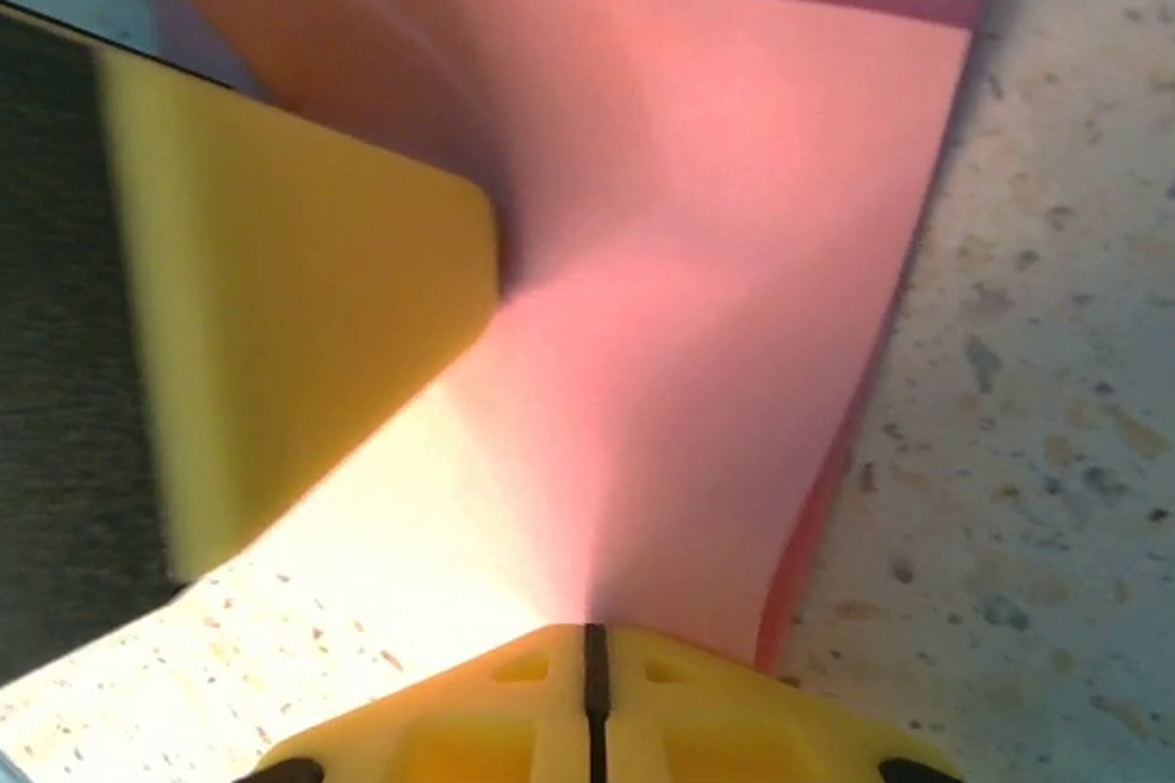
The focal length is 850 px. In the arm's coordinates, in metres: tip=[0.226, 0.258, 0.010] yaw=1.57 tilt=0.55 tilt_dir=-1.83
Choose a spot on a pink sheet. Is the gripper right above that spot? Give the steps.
Pink sheet: at (684, 39)
Spot straight below the gripper: (619, 645)
Error right in the picture ≈ 0.008 m
Error up in the picture ≈ 0.065 m
Picture right, in the arm's axes = (cos(yaw), sin(yaw)) = (cos(1.57), sin(1.57)) = (0.001, 1.000)
Picture up, in the arm's axes = (-sin(yaw), cos(yaw)) = (-1.000, 0.001)
Move = error right · picture right + error up · picture up = 0.008 · (0.001, 1.000) + 0.065 · (-1.000, 0.001) = (-0.065, 0.008) m
Target = tip + move = (0.226, 0.258) + (-0.065, 0.008) = (0.161, 0.266) m
Distance to move = √((-0.065)² + 0.008²) = 0.065 m
Lined up (within 0.02 m)? 0.065 ≥ 0.02, so no
